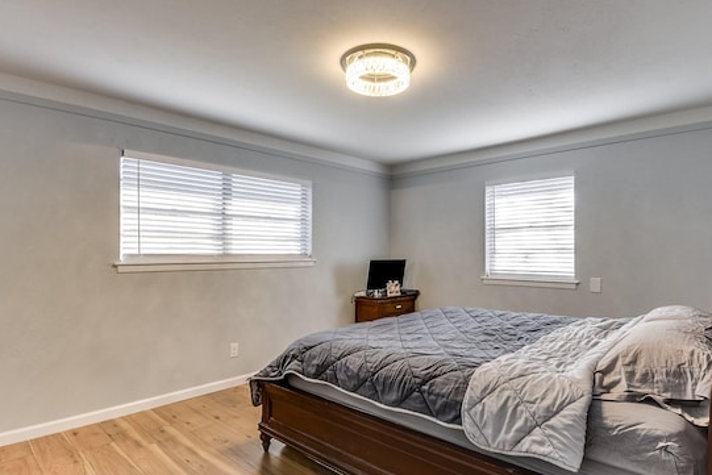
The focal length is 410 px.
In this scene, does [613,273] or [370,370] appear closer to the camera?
[370,370]

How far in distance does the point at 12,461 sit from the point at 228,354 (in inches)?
64.3

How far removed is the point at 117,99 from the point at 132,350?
6.47ft

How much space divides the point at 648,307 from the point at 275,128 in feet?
12.2

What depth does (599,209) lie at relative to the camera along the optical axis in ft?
12.2

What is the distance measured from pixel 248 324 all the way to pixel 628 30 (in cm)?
369

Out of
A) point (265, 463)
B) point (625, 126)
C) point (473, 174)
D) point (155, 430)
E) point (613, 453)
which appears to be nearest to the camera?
point (613, 453)

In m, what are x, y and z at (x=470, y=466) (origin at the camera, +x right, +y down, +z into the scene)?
(0.47, 0.93, 1.61)

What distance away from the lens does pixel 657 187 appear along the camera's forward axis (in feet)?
11.2

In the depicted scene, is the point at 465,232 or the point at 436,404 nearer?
the point at 436,404

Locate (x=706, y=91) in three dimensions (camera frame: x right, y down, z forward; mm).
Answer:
(2543, -1059, 2900)

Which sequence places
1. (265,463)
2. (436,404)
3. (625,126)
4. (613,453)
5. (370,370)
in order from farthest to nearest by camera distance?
(625,126) → (265,463) → (370,370) → (436,404) → (613,453)

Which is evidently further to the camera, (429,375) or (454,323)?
(454,323)

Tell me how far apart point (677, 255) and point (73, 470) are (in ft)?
15.1

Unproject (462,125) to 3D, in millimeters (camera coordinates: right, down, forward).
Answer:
(983, -1023, 3741)

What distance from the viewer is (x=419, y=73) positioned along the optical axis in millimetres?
2681

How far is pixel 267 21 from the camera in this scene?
2138 millimetres

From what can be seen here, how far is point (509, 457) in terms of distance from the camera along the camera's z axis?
5.00 feet

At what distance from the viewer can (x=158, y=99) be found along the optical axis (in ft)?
10.6

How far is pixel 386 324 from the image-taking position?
2.95 meters

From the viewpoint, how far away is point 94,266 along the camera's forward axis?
316 centimetres

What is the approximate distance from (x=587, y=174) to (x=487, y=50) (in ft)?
6.83

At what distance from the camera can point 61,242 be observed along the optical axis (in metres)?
3.02
